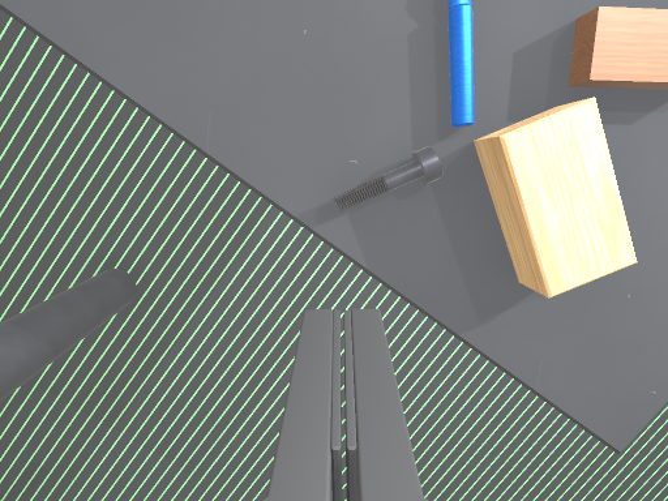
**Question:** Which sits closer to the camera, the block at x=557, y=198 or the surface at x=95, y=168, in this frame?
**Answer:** The block at x=557, y=198

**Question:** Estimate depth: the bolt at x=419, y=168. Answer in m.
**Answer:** 0.181 m

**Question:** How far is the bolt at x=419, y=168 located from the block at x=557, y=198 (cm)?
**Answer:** 5.7 cm

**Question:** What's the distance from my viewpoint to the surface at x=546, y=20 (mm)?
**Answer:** 184 mm

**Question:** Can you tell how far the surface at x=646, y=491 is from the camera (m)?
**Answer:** 1.118 m

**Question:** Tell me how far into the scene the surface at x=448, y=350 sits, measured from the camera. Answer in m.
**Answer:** 1.003 m

